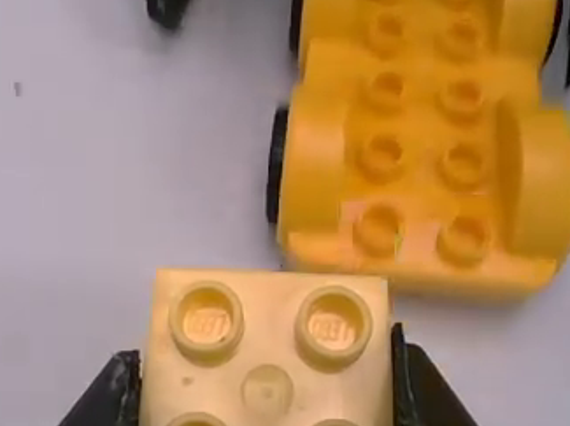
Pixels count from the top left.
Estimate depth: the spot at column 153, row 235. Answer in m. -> about 0.156m
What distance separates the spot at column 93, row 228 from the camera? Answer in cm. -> about 15.6cm
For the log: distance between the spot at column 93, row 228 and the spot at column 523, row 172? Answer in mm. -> about 93mm
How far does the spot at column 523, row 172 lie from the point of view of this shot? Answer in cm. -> about 12.9cm
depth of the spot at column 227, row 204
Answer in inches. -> about 6.3in
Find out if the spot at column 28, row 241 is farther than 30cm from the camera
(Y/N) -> N
